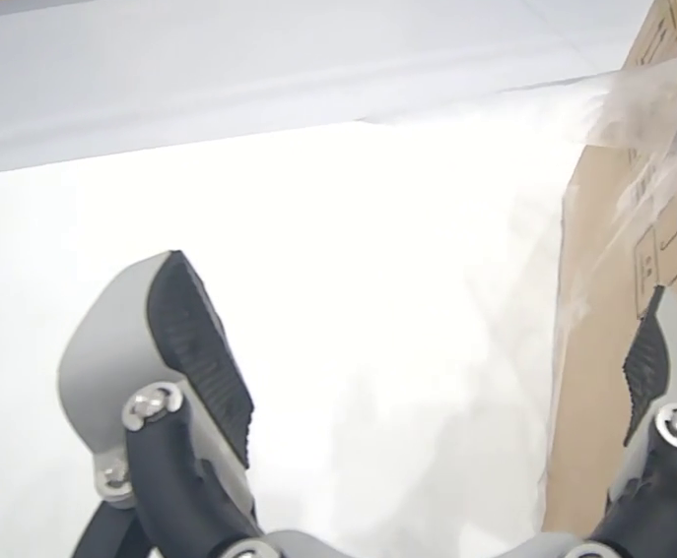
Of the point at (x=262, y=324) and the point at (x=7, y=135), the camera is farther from the point at (x=7, y=135).
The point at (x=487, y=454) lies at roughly 9.0 inches from the camera.
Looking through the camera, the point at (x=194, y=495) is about 2.9 inches away.
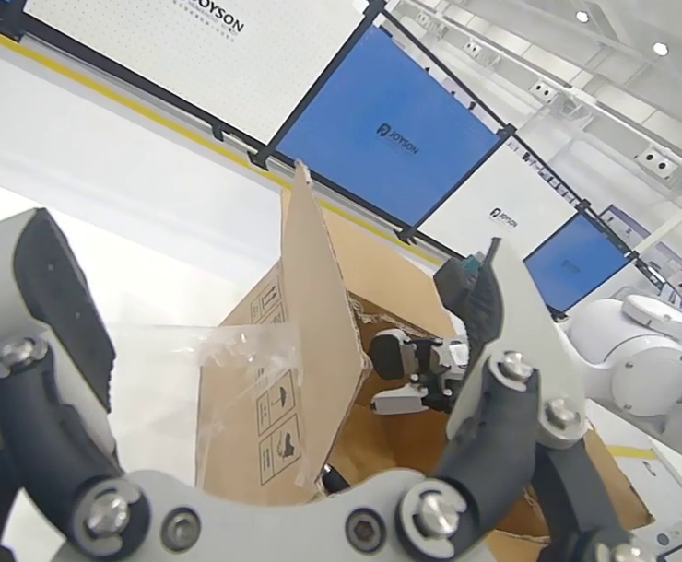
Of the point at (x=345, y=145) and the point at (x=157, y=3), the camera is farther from the point at (x=345, y=145).
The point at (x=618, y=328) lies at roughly 17.4 inches from the camera.
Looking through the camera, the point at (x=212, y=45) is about 81.2 inches away.
